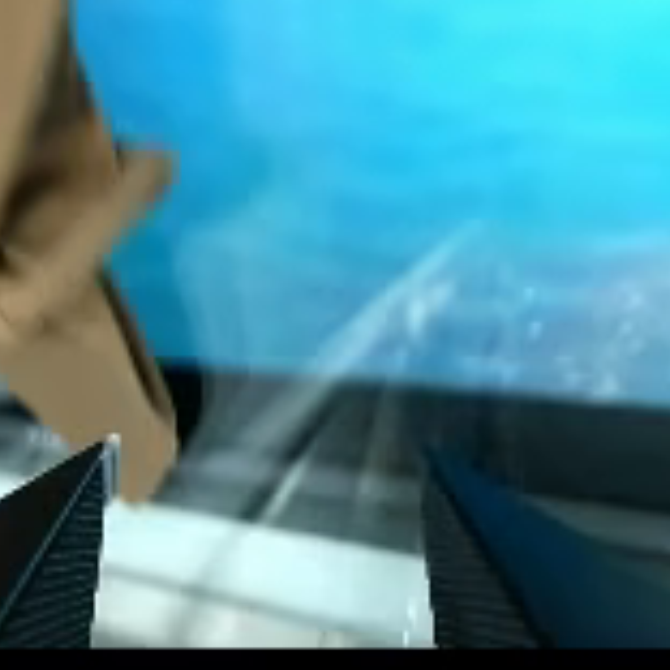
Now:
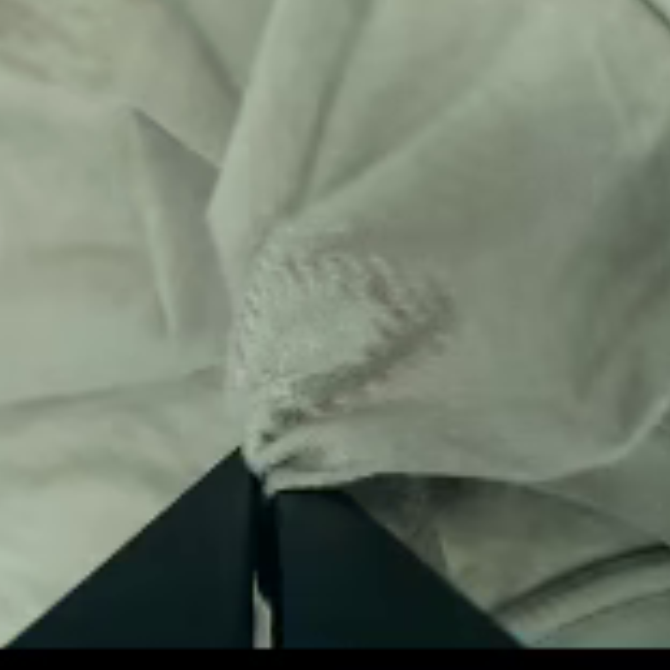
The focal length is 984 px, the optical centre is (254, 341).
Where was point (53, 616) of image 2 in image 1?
on the gripper
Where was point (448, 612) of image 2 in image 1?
on the gripper
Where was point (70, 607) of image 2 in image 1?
on the gripper
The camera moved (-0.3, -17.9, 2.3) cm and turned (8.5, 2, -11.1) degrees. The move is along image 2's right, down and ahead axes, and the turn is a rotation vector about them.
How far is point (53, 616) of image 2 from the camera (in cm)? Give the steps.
Same point in image 1: it moves with the camera, so can't triangulate
Estimated depth ≈ 12.8 cm
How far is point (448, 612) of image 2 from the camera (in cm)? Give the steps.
Same point in image 1: it moves with the camera, so can't triangulate
Estimated depth ≈ 12.8 cm
